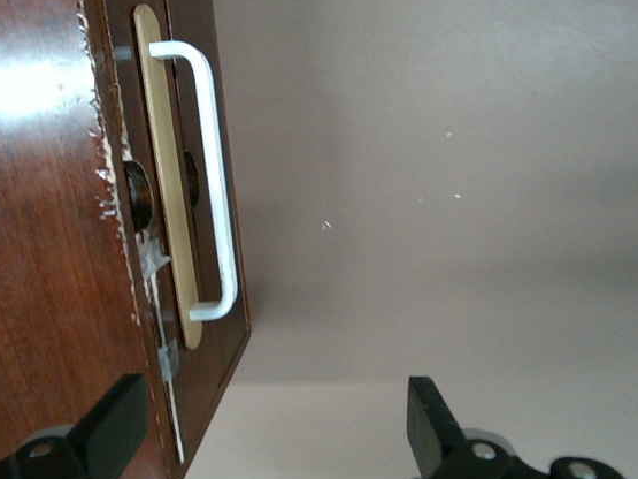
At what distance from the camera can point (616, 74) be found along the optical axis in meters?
0.370

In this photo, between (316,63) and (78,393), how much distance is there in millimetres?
307

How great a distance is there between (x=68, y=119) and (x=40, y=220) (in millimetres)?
53

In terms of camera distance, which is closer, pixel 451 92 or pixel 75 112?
pixel 75 112

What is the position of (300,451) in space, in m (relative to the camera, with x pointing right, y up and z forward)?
(-0.020, -0.232, 0.489)

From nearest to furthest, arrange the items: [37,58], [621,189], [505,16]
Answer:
[37,58], [505,16], [621,189]

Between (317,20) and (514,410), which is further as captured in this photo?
(514,410)

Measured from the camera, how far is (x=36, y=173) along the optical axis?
20.8 cm

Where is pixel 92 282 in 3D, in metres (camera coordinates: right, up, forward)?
(-0.114, -0.022, 0.220)

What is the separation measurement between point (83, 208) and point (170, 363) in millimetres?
100

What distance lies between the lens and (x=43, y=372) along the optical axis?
0.777 feet

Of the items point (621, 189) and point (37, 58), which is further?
point (621, 189)

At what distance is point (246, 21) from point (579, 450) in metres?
0.526

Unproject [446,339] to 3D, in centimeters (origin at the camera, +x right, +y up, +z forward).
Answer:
(12.5, -9.7, 44.1)

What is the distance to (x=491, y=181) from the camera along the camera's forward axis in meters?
0.399

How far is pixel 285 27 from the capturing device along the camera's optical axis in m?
0.380

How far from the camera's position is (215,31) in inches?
14.99

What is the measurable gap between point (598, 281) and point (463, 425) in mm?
193

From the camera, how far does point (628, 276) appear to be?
0.411 m

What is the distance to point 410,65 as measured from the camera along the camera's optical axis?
14.96 inches

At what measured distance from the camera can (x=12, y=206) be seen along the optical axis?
21.3 centimetres

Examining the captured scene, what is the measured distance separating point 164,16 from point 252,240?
0.215 m

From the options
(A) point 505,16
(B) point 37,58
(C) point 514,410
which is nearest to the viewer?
(B) point 37,58
